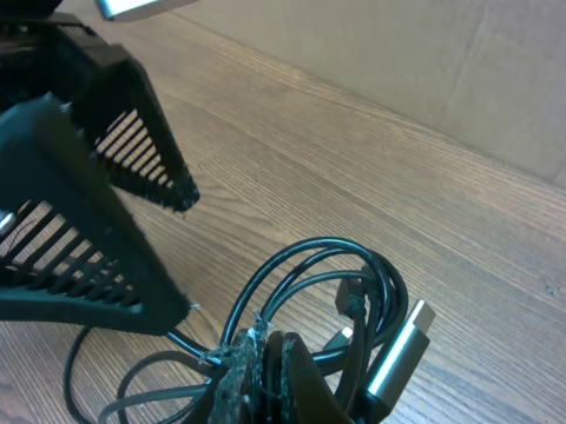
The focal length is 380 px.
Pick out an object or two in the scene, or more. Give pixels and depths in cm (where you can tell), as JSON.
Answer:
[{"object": "cables", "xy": [305, 265]}, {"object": "cardboard wall", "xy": [518, 71], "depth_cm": 40.3}, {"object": "silvery USB plug", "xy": [400, 346]}]

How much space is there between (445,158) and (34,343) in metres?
0.495

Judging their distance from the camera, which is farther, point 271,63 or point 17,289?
point 271,63

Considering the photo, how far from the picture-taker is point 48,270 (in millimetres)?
105

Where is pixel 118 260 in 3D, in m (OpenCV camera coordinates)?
(-0.046, 0.014, 0.106)

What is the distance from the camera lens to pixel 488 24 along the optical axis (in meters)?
0.396

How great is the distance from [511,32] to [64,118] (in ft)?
1.442

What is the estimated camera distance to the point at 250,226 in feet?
1.409

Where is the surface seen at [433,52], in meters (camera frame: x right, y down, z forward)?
(0.179, -0.190, 0.453)

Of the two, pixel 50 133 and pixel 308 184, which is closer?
pixel 50 133

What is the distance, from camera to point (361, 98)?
0.562 metres

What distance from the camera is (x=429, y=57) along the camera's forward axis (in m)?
0.459

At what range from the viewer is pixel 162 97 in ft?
1.935

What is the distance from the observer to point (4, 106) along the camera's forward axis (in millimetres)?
119

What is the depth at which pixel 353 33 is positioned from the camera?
513 mm

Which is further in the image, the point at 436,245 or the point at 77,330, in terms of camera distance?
the point at 436,245

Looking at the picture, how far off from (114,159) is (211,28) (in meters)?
0.605

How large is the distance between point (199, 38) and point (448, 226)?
550 millimetres
